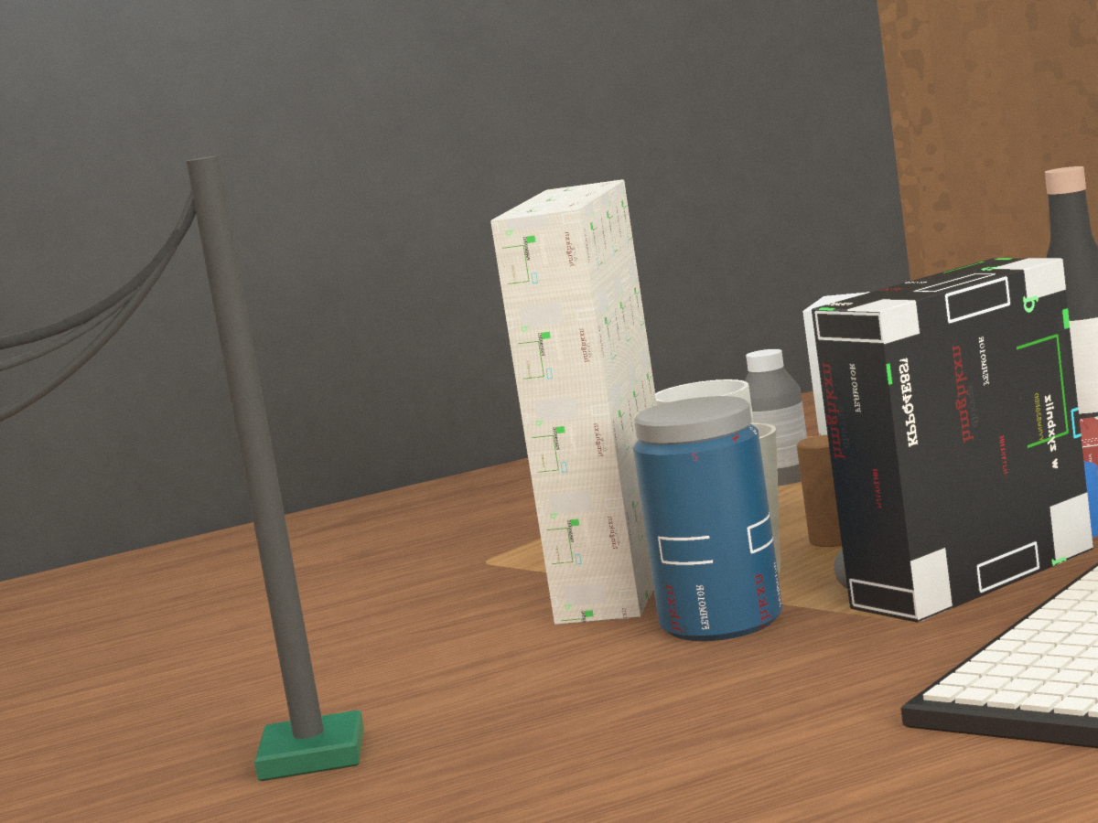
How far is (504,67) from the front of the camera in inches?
75.01

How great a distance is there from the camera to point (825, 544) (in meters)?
1.473

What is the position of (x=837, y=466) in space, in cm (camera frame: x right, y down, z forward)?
(18.6, 3.6, 129.7)

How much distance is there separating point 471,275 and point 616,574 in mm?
611

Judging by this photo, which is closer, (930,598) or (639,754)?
(639,754)

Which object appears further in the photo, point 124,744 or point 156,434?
point 156,434

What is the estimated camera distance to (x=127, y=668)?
1.444m

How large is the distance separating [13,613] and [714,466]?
2.227 ft

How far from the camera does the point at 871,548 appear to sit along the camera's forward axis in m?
1.289

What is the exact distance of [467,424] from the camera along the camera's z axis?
193.4 cm

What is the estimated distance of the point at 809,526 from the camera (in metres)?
1.482

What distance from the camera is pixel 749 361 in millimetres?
1678

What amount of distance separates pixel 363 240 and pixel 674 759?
2.886 ft

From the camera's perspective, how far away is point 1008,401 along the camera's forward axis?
1306 millimetres

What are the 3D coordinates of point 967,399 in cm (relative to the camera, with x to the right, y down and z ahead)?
(26.7, -0.8, 128.3)

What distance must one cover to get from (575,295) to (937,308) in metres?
0.237

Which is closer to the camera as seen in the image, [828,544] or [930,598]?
[930,598]
